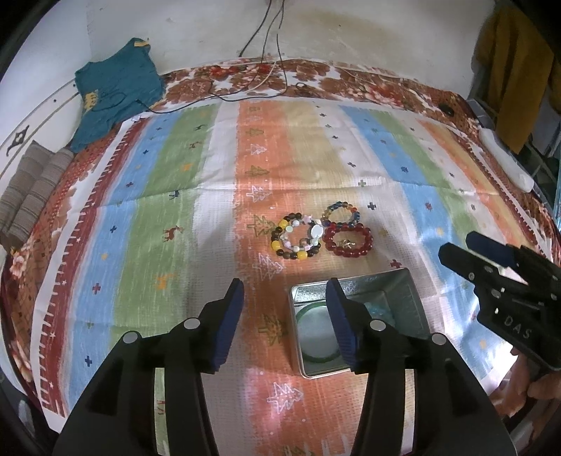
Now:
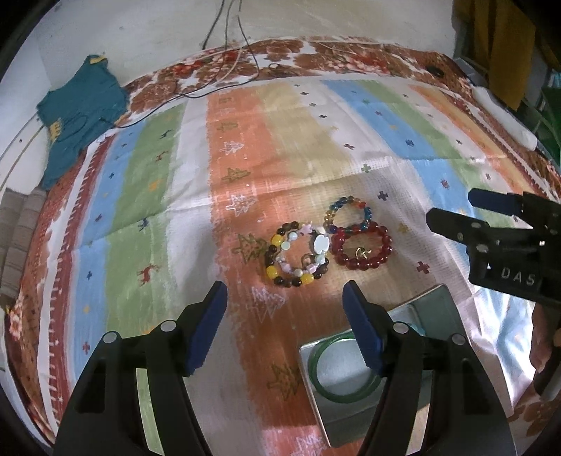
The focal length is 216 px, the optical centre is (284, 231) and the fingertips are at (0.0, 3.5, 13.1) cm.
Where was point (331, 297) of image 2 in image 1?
[318, 272]
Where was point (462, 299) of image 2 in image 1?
[427, 295]
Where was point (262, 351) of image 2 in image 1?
[258, 302]
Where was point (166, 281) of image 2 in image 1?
[188, 240]
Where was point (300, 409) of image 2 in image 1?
[281, 357]
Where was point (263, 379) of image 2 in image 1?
[255, 324]
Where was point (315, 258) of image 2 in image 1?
[310, 241]
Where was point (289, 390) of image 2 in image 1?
[275, 338]
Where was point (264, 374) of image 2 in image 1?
[257, 320]
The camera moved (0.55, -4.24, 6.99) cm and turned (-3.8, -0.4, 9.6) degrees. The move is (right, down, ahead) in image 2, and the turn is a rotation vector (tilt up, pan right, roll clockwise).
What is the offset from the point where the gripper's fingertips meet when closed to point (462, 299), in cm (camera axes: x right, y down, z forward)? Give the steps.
In image 1: (427, 295)
Lens distortion: too large to triangulate
Depth ≈ 18.5 cm
Right of the camera ≈ 21.5 cm
Down from the camera ≈ 8.2 cm
From the fingertips = (right, down, depth) − fingertips = (21.5, 8.2, 18.5) − (0.0, 3.5, 13.1) = (21.5, 4.7, 5.4) cm
If I closed now, would that point be between the fingertips? no
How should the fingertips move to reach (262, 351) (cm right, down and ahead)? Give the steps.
In image 1: (258, 302)
Lens distortion: too large to triangulate
Depth ≈ 18.2 cm
Right of the camera ≈ -2.1 cm
Down from the camera ≈ 11.5 cm
From the fingertips = (right, down, depth) − fingertips = (-2.1, 11.5, 18.2) − (0.0, 3.5, 13.1) = (-2.1, 8.0, 5.1) cm
If I closed now, would that point be between the fingertips? no
